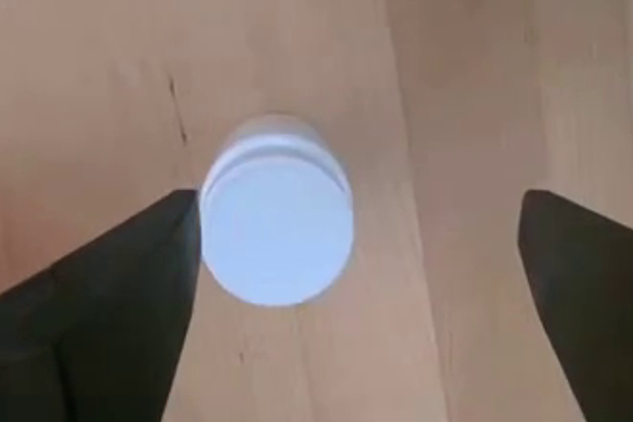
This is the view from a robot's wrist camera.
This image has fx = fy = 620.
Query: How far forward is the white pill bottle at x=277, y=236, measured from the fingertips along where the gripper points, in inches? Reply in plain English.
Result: Along the gripper's pointing direction, the white pill bottle at x=277, y=236 lies ahead of the fingertips by 1 inch.
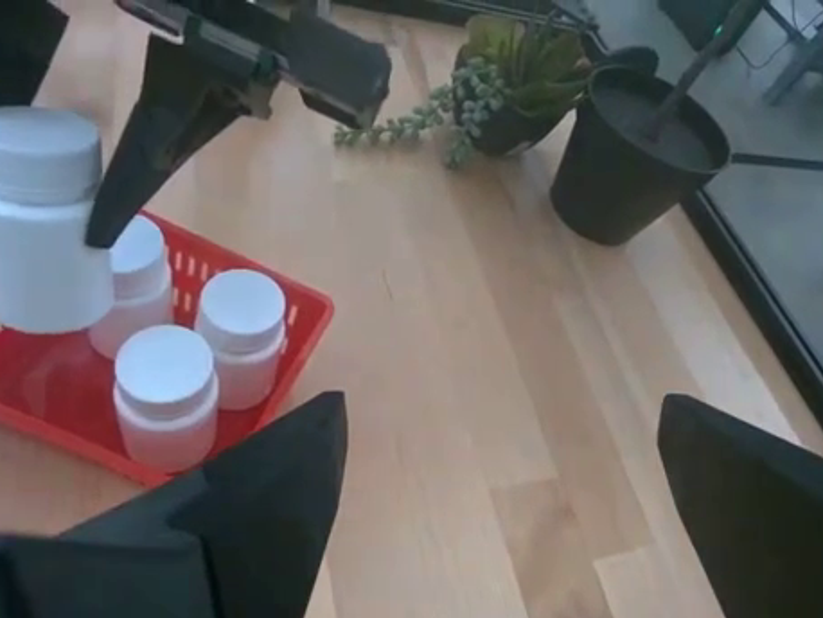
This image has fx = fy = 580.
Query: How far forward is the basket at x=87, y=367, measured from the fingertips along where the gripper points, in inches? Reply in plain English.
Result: Along the gripper's pointing direction, the basket at x=87, y=367 lies ahead of the fingertips by 6 inches.
